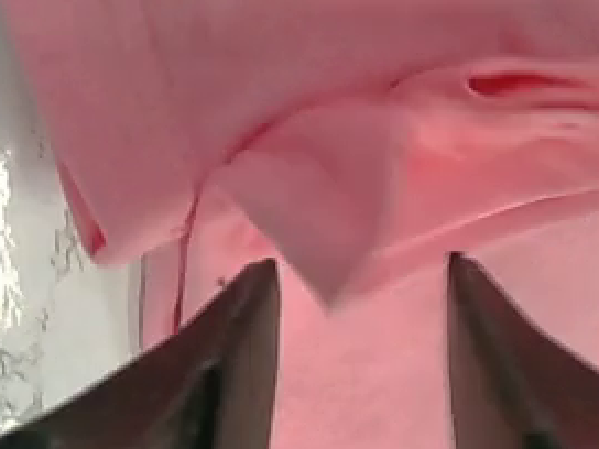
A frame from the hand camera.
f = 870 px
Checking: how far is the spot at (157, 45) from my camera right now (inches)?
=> Looks like 6.7 in.
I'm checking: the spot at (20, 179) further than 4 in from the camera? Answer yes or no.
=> yes
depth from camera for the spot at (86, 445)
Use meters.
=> It's 0.072 m away.
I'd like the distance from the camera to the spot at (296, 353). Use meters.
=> Estimated at 0.199 m.
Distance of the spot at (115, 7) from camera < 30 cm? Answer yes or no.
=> yes
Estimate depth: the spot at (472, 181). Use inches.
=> Maybe 7.1 in.
